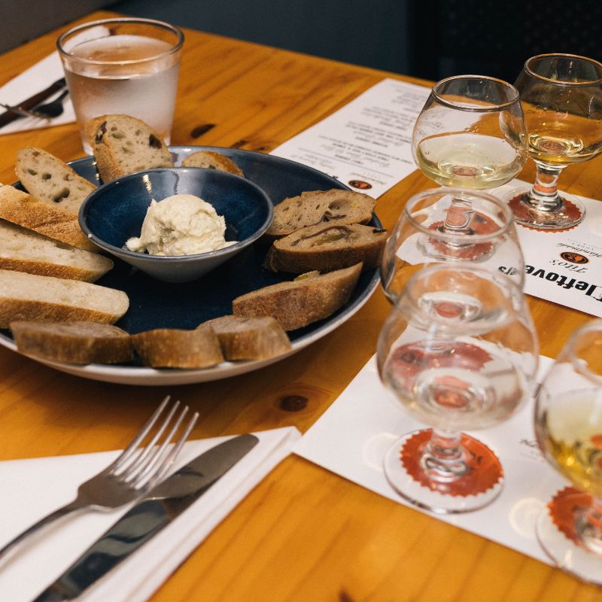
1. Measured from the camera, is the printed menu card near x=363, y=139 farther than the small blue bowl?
Yes
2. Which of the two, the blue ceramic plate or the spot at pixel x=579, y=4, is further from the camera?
The spot at pixel x=579, y=4 is the more distant one.
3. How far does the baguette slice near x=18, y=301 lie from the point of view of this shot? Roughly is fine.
Maybe 26 in.
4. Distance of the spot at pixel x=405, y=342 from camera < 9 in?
No
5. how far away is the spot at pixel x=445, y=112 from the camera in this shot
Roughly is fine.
The camera is 30 in from the spot at pixel x=445, y=112.
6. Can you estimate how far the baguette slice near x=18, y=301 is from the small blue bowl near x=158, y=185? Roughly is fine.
Roughly 6 in.
